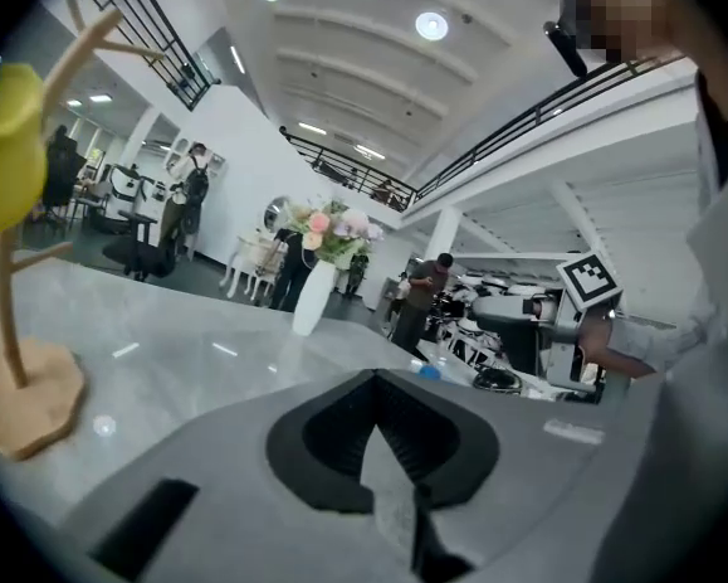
Does the spot at (243, 265) or the spot at (507, 179) sit farther from the camera?
The spot at (243, 265).
Does the spot at (509, 161) or the spot at (405, 169) sit farther from the camera?
The spot at (405, 169).
Does the spot at (421, 270) or the spot at (342, 110) sit farther from the camera?
The spot at (342, 110).
What's the z-distance of the spot at (503, 285) from the camera?
5.0 feet.
Give the 3D distance separating the spot at (342, 110) and the spot at (509, 161).
21.9 feet.
In three-dimensional space, how far apart are the spot at (405, 169) and the spot at (507, 179)?
24.4 feet.
If you stretched a string from the spot at (503, 285) straight to the spot at (421, 270), how long would it be?
2.9 feet.
